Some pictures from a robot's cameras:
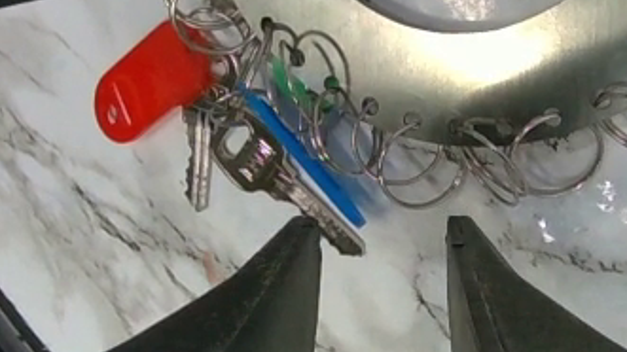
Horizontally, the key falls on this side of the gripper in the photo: left
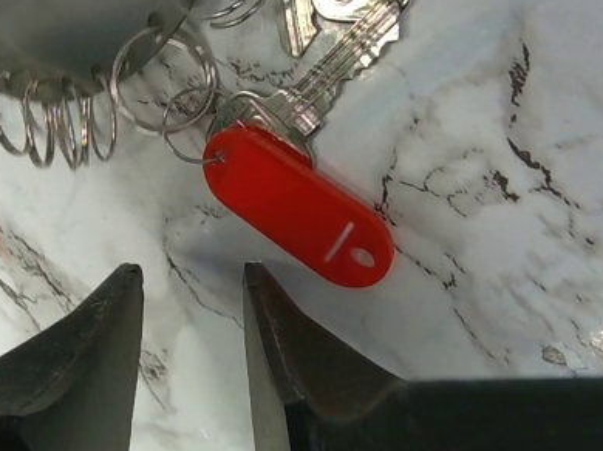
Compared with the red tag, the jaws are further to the left in the image.
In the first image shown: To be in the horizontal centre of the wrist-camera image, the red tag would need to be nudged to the right.
